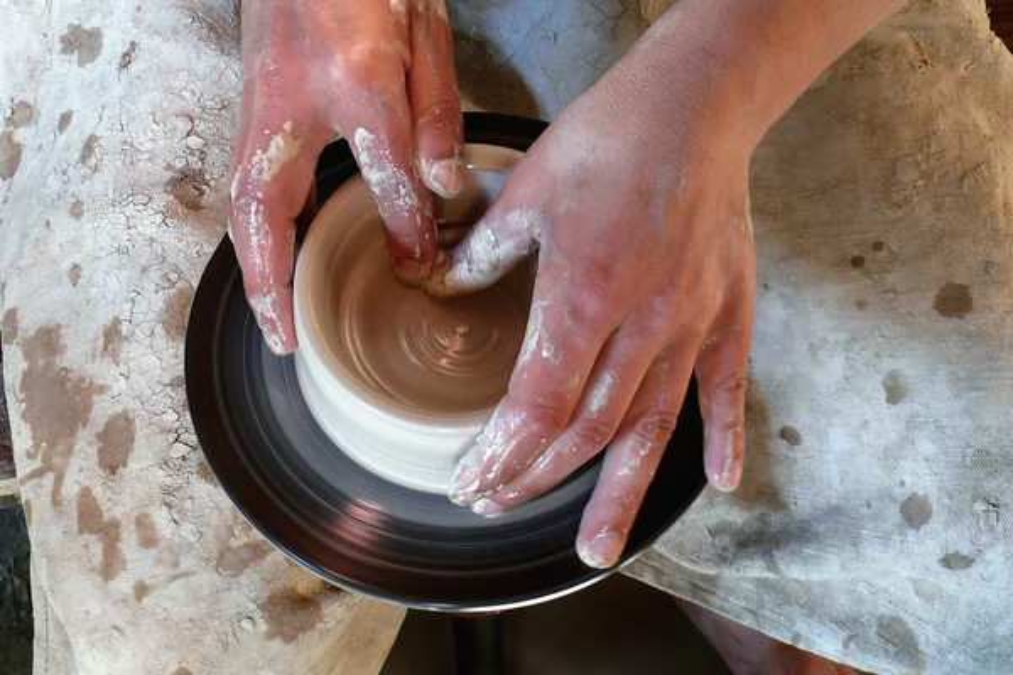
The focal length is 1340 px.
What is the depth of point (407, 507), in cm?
52.0
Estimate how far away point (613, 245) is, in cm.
46.9
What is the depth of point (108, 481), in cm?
55.6
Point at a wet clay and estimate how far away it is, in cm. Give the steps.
Position in the image: (404, 334)
Opposite edges: (397, 480), (471, 145)
Size in pixels = sqrt((471 - 397)**2 + (480 - 145)**2) = 343 px
True size ~ 13.5 cm
Distance from the camera = focal length * true size / size in pixels = 1340 * 13.5 / 343 = 52.7 cm
